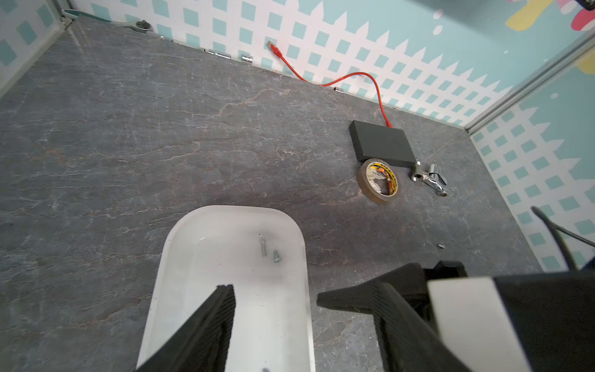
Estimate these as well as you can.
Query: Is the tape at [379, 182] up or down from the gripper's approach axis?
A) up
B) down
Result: B)
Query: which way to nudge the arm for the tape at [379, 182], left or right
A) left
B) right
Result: B)
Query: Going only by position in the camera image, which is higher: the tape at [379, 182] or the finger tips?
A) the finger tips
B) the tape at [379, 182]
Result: B)
